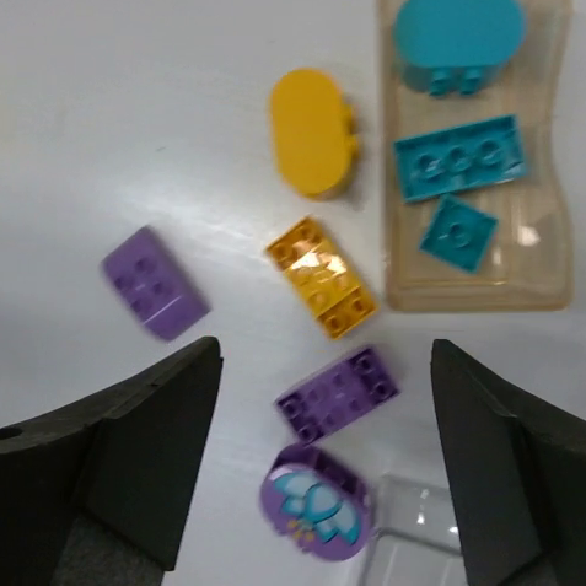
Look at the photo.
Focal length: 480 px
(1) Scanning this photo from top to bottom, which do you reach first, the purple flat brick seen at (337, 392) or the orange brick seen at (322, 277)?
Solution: the orange brick
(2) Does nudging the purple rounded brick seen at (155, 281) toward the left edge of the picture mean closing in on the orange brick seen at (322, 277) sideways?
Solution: no
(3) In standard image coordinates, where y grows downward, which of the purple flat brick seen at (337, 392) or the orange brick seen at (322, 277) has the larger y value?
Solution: the purple flat brick
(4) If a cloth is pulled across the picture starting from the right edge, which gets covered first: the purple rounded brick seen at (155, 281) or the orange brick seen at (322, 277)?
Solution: the orange brick
